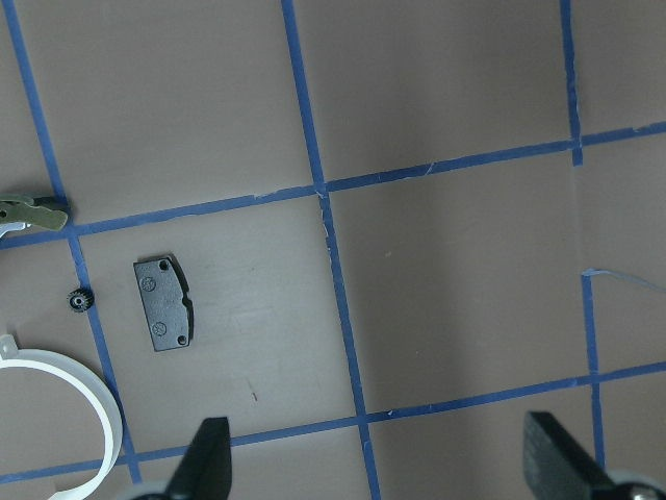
Q1. What is the depth value of the spot at column 176, row 388?
A1. That's 19.0 inches.

Q2. Which is nearer to us in this shot, the spot at column 408, row 24 or the spot at column 470, row 482?
A2. The spot at column 408, row 24 is closer.

Q3. Camera-to-spot at column 227, row 370 range?
A3. 18.9 inches from the camera.

Q4. How far from the camera would you say the spot at column 256, row 386 is?
A4. Close to 19.1 inches.

Q5. Please give distance of the spot at column 256, row 386 from the spot at column 649, row 405.
A5. approx 16.0 inches

Q6. From the spot at column 458, row 43, how far is the spot at column 408, row 24?
A6. Approximately 1.9 inches.

